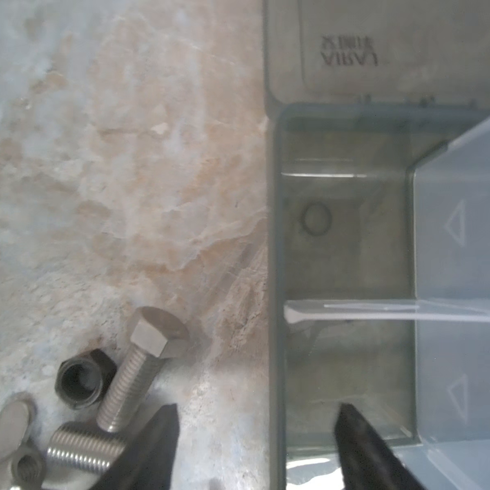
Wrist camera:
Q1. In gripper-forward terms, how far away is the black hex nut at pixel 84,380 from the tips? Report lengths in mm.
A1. 28 mm from the fingertips.

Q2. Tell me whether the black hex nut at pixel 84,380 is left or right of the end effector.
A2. I'd say left.

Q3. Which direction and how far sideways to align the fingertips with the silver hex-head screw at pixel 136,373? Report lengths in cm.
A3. It's 5.1 cm left.

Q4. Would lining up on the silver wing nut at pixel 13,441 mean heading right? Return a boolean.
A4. false

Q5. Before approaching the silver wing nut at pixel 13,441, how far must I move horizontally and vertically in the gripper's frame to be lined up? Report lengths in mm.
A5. The gripper should go 109 mm left and 36 mm down.

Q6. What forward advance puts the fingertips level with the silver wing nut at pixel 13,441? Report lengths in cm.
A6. 1.6 cm more.

